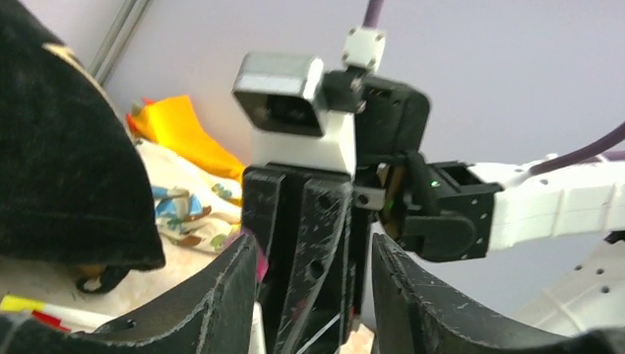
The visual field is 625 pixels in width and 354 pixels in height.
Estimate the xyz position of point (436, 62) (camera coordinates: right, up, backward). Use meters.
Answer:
(0.199, 0.183, -0.688)

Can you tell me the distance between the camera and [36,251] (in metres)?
0.307

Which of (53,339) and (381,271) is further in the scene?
(381,271)

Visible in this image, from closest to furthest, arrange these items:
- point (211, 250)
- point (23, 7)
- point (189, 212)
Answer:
point (23, 7) → point (189, 212) → point (211, 250)

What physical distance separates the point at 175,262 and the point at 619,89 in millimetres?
667

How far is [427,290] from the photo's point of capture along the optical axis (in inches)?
3.63

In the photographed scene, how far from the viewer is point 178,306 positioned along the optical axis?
3.28 inches

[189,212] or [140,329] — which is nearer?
[140,329]

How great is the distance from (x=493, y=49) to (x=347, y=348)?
1.652ft

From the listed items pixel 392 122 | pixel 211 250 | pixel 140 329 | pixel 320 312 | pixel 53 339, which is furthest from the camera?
pixel 211 250

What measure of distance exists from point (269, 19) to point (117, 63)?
327 millimetres

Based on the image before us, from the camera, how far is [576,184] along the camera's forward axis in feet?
1.060

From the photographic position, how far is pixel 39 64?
32.3 centimetres

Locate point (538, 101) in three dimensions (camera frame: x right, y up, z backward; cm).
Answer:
(34.9, 11.7, -65.5)

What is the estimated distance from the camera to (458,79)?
68.3 centimetres

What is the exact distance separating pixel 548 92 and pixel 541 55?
0.056 metres

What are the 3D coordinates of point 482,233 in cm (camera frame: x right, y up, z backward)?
(12.7, -4.2, -31.5)

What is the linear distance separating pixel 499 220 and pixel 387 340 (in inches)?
9.32

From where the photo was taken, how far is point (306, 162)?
0.234 meters

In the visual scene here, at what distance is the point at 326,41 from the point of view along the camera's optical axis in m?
0.736

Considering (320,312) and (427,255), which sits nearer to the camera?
(320,312)

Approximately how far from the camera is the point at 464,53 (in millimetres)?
675

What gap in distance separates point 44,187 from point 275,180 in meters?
0.193
